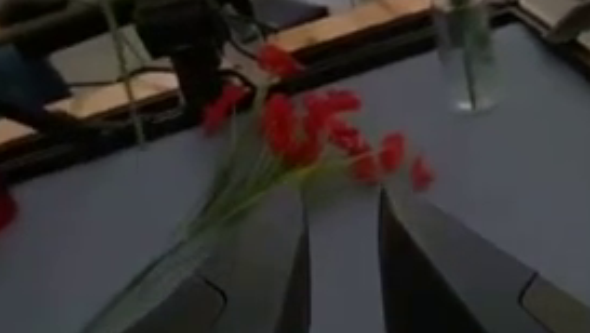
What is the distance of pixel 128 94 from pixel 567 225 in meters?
0.548

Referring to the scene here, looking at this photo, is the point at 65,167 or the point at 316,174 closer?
the point at 316,174

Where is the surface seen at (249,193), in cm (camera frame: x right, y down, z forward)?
(-4.2, 2.3, 64.9)

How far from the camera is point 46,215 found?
71.6 centimetres

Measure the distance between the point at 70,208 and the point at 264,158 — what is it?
207 millimetres

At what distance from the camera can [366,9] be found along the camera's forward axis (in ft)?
3.100

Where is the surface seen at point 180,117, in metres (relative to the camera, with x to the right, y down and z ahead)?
(-0.130, -0.056, 0.793)

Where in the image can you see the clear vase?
[463,46]

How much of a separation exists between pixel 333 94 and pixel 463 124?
0.417ft

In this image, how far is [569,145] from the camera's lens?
61.2 cm

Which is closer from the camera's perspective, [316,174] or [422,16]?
[316,174]

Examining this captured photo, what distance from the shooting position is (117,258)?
63.2 centimetres

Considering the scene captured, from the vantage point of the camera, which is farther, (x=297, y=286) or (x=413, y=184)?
(x=413, y=184)

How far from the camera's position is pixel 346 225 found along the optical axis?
59.5 cm

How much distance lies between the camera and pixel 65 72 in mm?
1082

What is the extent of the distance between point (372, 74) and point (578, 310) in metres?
0.735

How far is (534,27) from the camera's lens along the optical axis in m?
0.769

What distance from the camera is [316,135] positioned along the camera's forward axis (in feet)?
2.169
